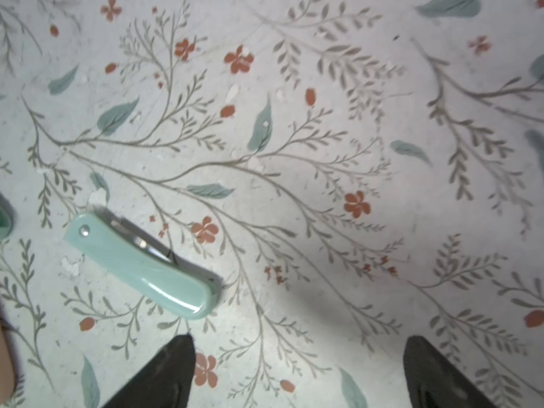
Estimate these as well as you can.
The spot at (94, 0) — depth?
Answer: 18.6 cm
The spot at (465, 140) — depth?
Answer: 13.1 cm
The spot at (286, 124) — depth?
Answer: 15.4 cm
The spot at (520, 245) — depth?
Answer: 12.3 cm
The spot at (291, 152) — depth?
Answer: 15.3 cm
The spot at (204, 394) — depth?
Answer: 15.8 cm
